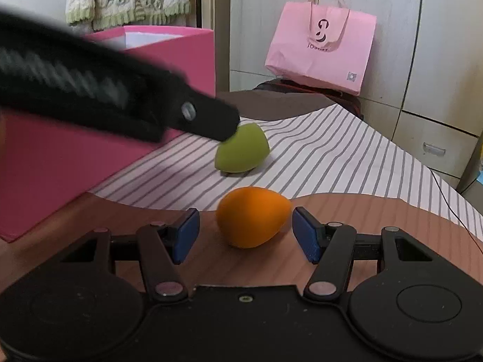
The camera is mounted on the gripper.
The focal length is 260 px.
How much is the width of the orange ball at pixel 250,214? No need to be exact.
5 cm
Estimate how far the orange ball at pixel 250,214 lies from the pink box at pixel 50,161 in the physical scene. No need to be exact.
16 cm
